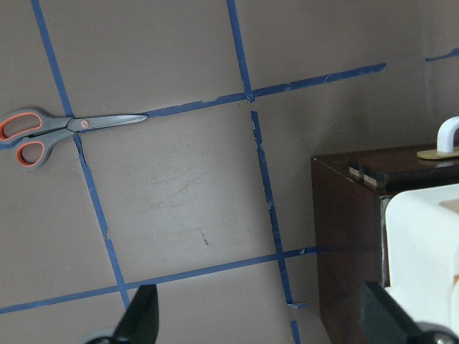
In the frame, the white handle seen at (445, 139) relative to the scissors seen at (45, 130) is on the right.
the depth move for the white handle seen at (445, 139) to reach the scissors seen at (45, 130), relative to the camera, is farther
